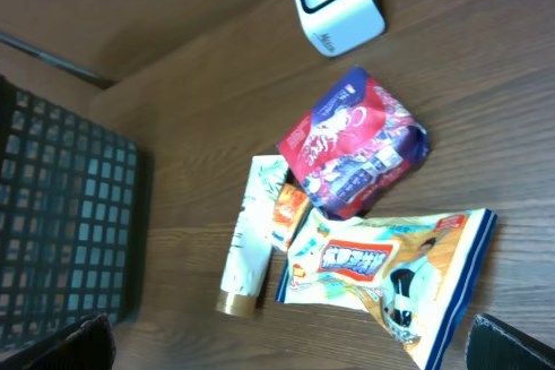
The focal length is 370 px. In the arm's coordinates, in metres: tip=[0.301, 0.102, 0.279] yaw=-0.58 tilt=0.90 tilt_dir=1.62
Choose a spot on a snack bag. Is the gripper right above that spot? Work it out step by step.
Snack bag: pixel (390, 267)
Going straight down, the gripper lands at: (487, 306)
Offset right in the image ≈ -0.059 m
Offset up in the image ≈ 0.032 m
Image right, in the arm's axes = (cos(yaw), sin(yaw)) = (cos(-0.58), sin(-0.58)) = (0.836, -0.548)
Image up, in the arm's axes = (-sin(yaw), cos(yaw)) = (0.548, 0.836)
Move = offset right · image right + offset up · image up = -0.059 · (0.836, -0.548) + 0.032 · (0.548, 0.836) = (-0.032, 0.059) m
Target = tip + move = (0.301, 0.102) + (-0.032, 0.059) = (0.269, 0.161) m
Distance to move = √((-0.032)² + 0.059²) = 0.067 m
Lined up (within 0.02 m)? 0.067 ≥ 0.02, so no
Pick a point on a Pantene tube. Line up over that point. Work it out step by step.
Pantene tube: pixel (250, 250)
Going straight down, the gripper lands at: (487, 306)
Offset right in the image ≈ -0.252 m
Offset up in the image ≈ 0.063 m
Image right, in the arm's axes = (cos(yaw), sin(yaw)) = (cos(-0.58), sin(-0.58)) = (0.836, -0.548)
Image up, in the arm's axes = (-sin(yaw), cos(yaw)) = (0.548, 0.836)
Move = offset right · image right + offset up · image up = -0.252 · (0.836, -0.548) + 0.063 · (0.548, 0.836) = (-0.176, 0.191) m
Target = tip + move = (0.301, 0.102) + (-0.176, 0.191) = (0.125, 0.293) m
Distance to move = √((-0.176)² + 0.191²) = 0.260 m
Already lined up (within 0.02 m)? 0.260 ≥ 0.02, so no
